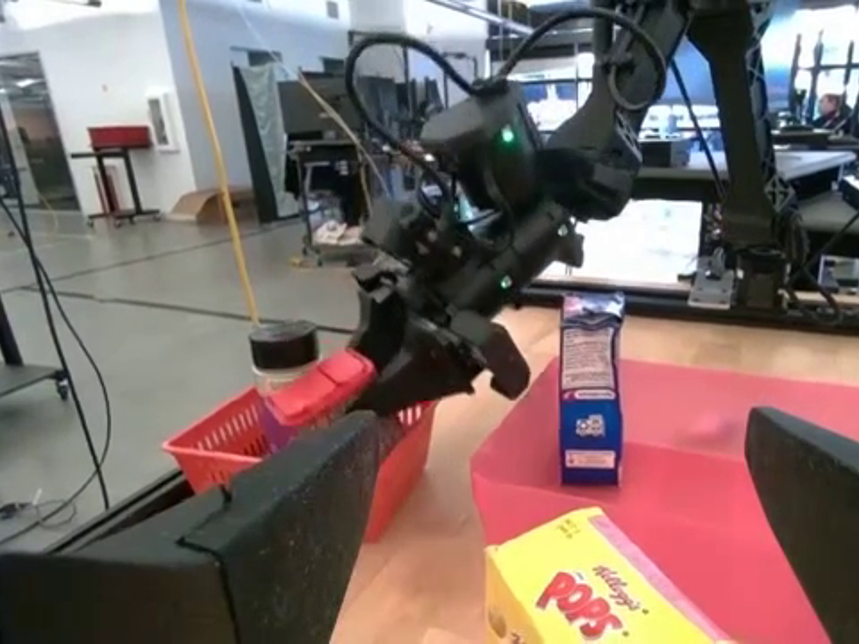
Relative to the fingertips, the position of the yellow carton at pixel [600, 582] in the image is lower.
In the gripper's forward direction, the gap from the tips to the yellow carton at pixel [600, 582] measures 2.7 centimeters.
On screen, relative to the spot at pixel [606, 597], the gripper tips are higher.
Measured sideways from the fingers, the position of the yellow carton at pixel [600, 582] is 1.5 centimeters to the right.
